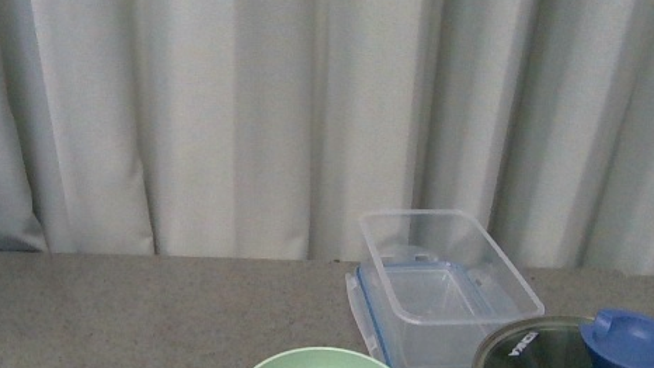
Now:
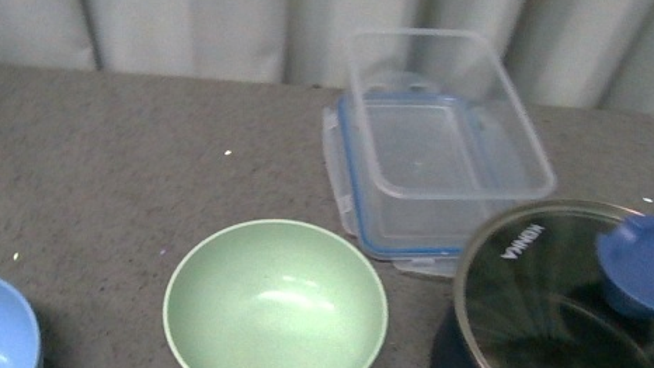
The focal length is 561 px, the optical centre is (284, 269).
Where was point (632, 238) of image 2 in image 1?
[605, 325]
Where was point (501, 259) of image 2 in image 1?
[510, 361]
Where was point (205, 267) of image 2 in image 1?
out of view
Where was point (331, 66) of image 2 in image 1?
[348, 246]
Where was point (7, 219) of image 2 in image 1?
[82, 366]
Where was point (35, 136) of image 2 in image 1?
[105, 304]
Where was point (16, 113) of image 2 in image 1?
[88, 287]
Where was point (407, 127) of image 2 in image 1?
[416, 287]
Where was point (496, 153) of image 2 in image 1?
[494, 301]
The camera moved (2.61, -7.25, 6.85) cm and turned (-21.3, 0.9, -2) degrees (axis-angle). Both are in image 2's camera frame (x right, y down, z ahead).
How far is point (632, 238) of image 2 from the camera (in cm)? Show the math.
Match in image 1: (605, 325)
Lens distortion: small
Without the rotation = (605, 325) rotated by (21.3, -0.9, 2) degrees = (604, 124)
Shift in y = 124 - 238 = -114 px
Pixels from centre = 124 - 269 = -145 px
Depth = (focal length × move down - pixels from centre × move ahead) / shift = (561 × (-7.25) - (-145) × 6.85) / (-114) = (-4067.25 - (-993.25)) / (-114) = -3074 / (-114) = 27.0 cm
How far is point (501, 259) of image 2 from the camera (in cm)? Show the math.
Match in image 1: (510, 361)
Lens distortion: small
Without the rotation = (510, 361) rotated by (21.3, -0.9, 2) degrees = (501, 158)
Shift in y = 158 - 259 = -101 px
Pixels from centre = 158 - 269 = -111 px
Depth = (focal length × move down - pixels from centre × move ahead) / shift = (561 × (-7.25) - (-111) × 6.85) / (-101) = (-4067.25 - (-760.35)) / (-101) = -3306.9 / (-101) = 32.7 cm
